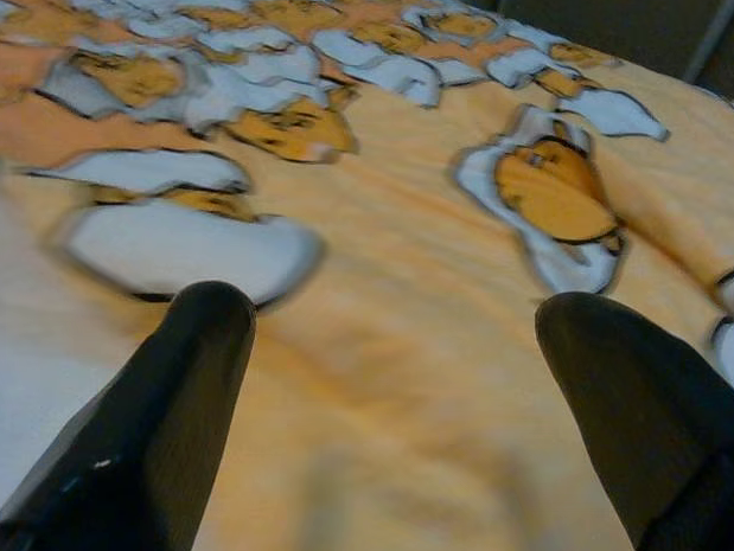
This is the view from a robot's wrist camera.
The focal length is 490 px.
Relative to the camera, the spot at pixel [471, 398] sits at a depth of 22.0 cm.
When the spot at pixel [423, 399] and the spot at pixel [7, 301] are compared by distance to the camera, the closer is the spot at pixel [423, 399].
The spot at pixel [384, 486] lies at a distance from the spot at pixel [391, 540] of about 2.0 cm.
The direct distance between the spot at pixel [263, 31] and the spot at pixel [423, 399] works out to 58.2 cm.
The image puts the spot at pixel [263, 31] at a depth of 62.9 cm.
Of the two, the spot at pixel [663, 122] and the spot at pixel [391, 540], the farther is the spot at pixel [663, 122].
